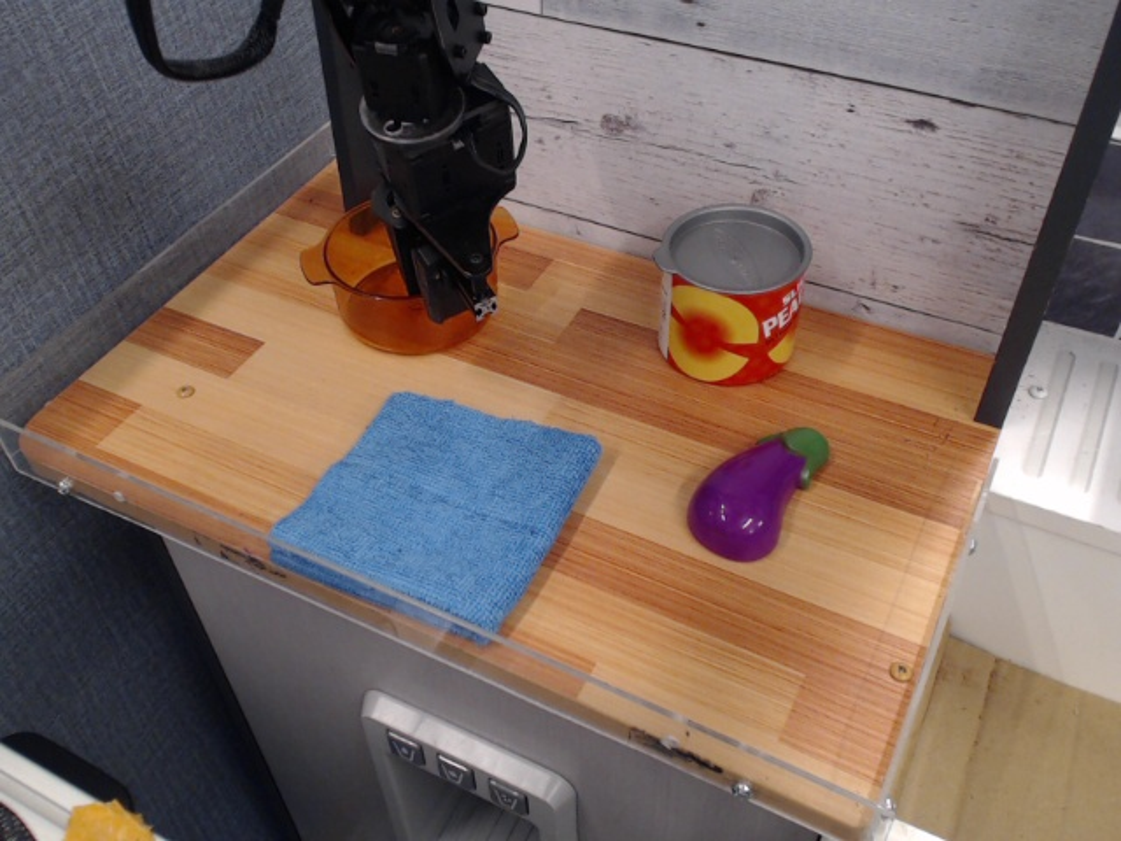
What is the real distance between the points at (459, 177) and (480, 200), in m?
0.014
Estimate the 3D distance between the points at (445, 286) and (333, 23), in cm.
11.7
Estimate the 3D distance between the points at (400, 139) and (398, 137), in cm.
0.1
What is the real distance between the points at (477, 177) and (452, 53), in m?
0.066
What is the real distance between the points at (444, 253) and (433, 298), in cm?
2.4
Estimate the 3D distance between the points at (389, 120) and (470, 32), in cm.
4.4
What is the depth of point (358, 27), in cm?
37.6
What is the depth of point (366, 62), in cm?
38.1
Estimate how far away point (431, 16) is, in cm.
37.9
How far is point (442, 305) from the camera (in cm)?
46.1
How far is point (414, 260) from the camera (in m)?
0.492
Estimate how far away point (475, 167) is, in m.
0.428
